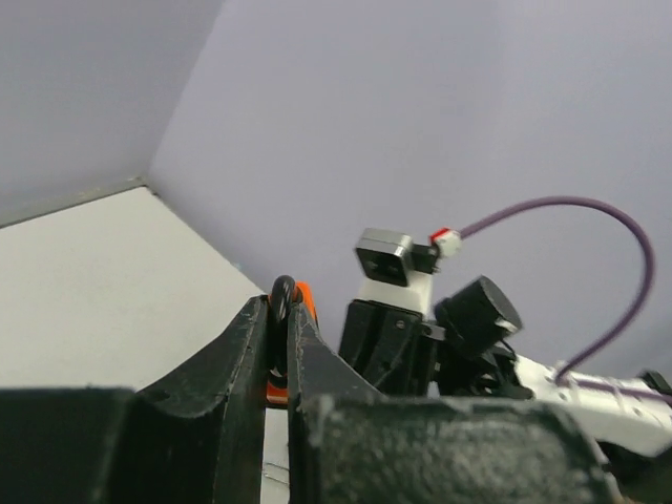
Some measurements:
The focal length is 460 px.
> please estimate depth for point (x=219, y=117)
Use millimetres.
Roughly 895 millimetres
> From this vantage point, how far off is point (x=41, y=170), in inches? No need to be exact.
Roughly 28 inches
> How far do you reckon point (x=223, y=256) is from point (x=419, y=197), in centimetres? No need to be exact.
Roughly 41 centimetres
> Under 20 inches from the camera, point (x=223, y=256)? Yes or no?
No
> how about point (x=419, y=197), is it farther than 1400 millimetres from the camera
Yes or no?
No
